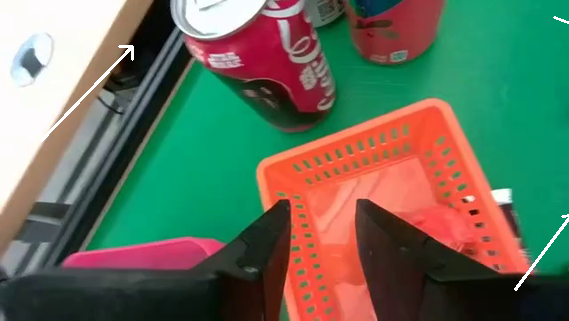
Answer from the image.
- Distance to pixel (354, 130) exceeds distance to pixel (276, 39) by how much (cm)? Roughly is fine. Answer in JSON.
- {"estimate_cm": 3}
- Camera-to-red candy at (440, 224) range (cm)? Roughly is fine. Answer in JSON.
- {"estimate_cm": 15}
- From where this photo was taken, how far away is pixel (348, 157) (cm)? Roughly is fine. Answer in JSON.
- {"estimate_cm": 19}
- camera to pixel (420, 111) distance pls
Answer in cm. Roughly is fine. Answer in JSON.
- {"estimate_cm": 16}
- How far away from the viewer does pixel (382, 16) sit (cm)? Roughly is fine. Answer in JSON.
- {"estimate_cm": 17}
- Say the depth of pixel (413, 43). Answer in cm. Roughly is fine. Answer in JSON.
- {"estimate_cm": 20}
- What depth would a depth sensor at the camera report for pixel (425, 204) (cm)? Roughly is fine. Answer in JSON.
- {"estimate_cm": 19}
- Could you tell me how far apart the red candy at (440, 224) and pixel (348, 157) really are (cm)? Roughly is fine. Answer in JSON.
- {"estimate_cm": 7}
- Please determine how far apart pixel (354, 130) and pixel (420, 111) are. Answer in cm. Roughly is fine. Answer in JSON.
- {"estimate_cm": 4}
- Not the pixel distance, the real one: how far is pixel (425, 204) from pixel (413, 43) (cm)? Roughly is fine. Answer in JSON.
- {"estimate_cm": 11}
